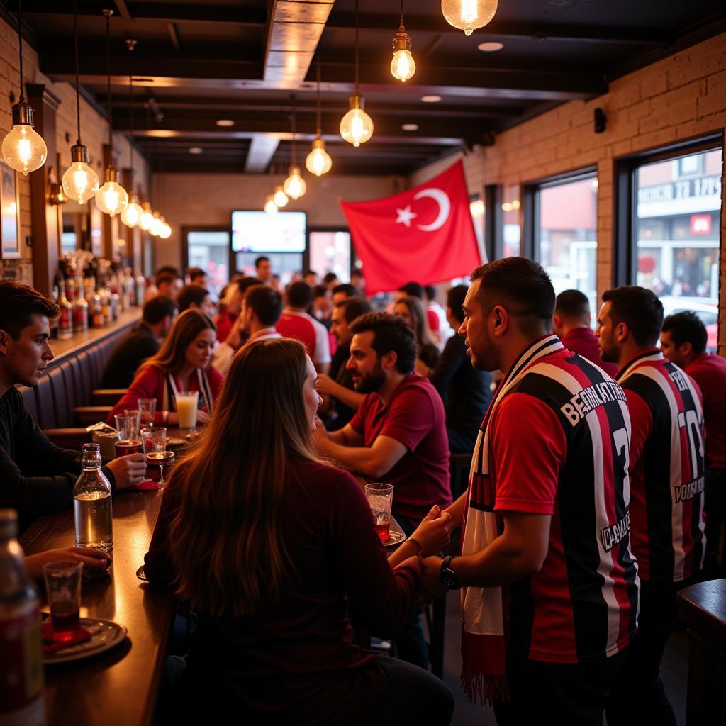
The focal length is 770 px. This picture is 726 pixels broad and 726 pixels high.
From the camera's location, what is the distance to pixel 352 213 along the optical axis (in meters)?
7.66

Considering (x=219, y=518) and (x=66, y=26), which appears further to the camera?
(x=66, y=26)

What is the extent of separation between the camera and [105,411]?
198 inches

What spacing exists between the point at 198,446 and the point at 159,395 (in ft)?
7.77

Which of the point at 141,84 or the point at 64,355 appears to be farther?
the point at 141,84

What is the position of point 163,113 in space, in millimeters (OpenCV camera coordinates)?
(-2382, -2975, 9188)

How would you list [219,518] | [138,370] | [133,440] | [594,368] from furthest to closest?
[138,370]
[133,440]
[594,368]
[219,518]

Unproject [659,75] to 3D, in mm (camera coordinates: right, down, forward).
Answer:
(2232, -2162, 5789)

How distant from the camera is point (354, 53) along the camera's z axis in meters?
6.40

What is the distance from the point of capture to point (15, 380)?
8.48 ft

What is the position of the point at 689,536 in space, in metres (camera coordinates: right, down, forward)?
(1.12, 0.59, 2.63)

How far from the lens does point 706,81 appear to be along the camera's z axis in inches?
206

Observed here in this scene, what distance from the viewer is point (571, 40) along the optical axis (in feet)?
18.8

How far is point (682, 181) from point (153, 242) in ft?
34.0

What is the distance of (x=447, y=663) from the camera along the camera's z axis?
355 cm

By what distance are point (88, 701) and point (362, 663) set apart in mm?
630

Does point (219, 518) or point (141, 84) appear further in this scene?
point (141, 84)

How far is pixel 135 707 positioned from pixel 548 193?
7.78 metres

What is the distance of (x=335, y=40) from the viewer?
5.95 m

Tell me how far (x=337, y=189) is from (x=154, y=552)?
522 inches

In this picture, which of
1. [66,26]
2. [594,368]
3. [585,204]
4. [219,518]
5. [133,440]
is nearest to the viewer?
[219,518]

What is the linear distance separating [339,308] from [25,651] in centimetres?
448

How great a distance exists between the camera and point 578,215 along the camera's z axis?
7.69 metres
